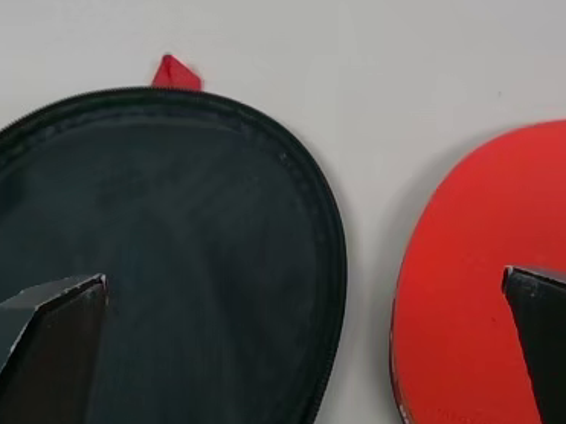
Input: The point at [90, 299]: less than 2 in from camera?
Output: No.
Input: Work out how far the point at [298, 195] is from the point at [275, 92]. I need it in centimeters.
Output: 6.0 cm.
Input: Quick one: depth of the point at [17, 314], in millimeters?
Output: 71 mm.
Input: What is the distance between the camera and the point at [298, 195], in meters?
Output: 0.216 m.
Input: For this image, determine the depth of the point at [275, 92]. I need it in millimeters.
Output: 255 mm.
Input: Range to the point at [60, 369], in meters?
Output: 0.077 m.
